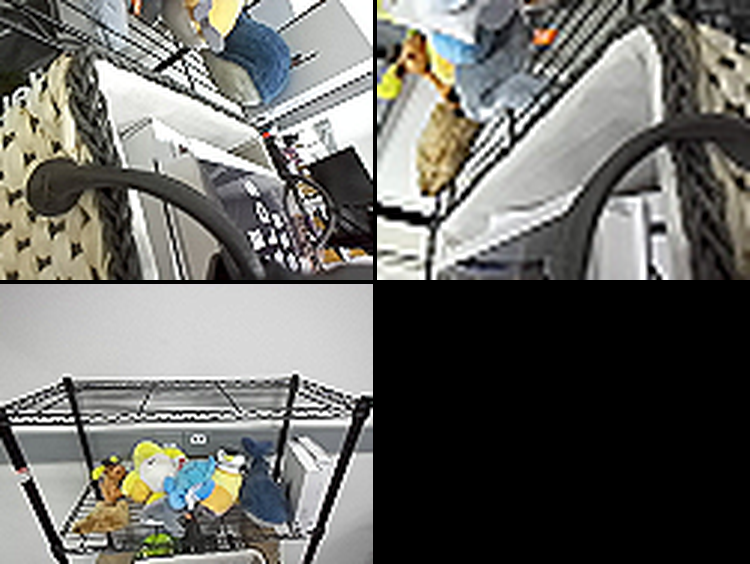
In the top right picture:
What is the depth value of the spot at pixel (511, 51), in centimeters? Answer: Roughly 47.1cm.
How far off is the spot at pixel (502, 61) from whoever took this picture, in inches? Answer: Roughly 18.7in.
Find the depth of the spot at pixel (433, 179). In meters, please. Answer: Roughly 0.637m.
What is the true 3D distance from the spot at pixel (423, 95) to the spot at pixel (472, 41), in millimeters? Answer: Roughly 676mm.
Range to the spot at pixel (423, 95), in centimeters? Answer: Roughly 103.0cm.
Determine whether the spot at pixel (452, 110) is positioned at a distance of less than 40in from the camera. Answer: Yep.
